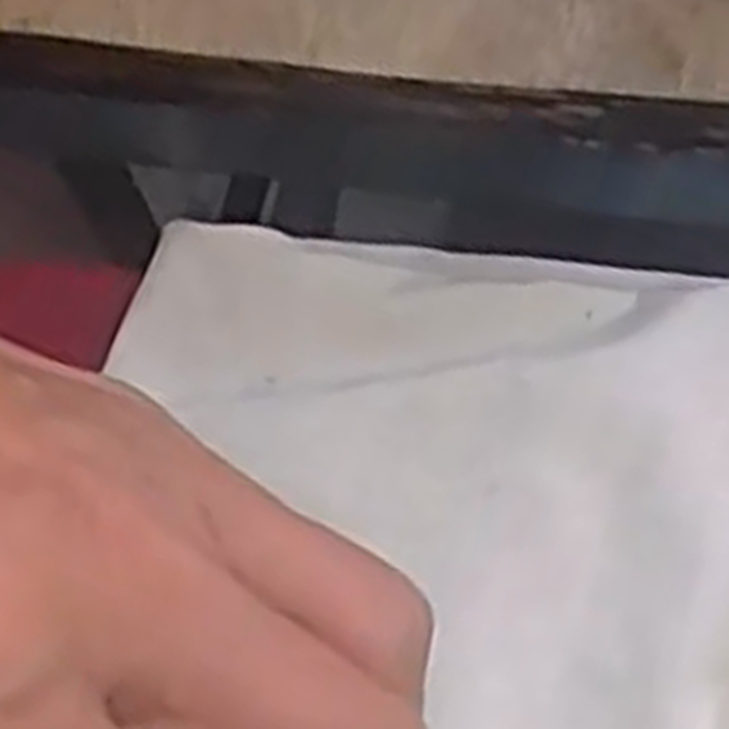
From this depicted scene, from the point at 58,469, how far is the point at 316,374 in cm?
7.9

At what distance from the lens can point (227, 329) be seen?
26.2cm

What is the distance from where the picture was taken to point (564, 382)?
0.244 metres

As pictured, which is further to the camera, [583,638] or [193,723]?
[583,638]

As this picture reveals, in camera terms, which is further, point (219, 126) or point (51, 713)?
point (219, 126)

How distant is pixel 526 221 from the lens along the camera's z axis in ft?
0.912

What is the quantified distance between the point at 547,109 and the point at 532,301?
0.104 ft

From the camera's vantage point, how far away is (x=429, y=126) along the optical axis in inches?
10.29

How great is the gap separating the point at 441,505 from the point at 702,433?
0.041 meters

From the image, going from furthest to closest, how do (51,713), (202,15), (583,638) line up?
(202,15), (583,638), (51,713)

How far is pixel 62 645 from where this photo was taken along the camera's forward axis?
6.63 inches

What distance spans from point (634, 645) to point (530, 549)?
0.82 inches

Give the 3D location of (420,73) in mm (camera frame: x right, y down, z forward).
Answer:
(9, -47, 251)

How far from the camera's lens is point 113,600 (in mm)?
174

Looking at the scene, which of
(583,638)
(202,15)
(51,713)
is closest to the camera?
(51,713)

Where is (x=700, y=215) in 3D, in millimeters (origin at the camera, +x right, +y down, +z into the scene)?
(58, -26, 266)

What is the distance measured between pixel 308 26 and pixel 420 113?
0.075 feet

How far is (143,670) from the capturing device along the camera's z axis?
17.5cm

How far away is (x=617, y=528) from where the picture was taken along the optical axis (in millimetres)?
230

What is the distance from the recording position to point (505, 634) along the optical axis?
22.6 centimetres

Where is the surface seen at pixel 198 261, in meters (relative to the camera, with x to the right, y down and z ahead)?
(-0.028, -0.017, 0.266)

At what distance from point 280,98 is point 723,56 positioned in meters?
0.073

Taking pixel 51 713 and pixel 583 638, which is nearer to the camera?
pixel 51 713
